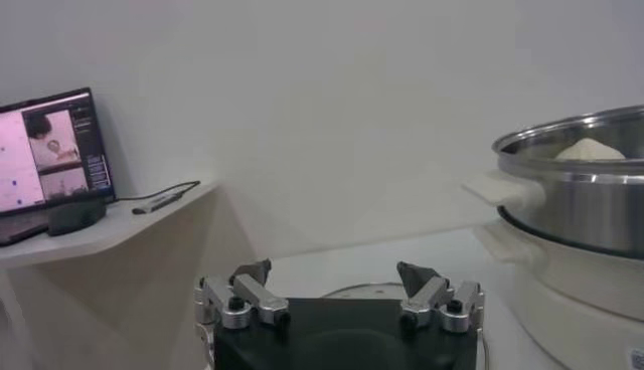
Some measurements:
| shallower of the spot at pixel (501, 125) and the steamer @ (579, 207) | the steamer @ (579, 207) |
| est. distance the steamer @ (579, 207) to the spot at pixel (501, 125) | 44 cm |
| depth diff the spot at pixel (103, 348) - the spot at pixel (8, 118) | 12 cm |
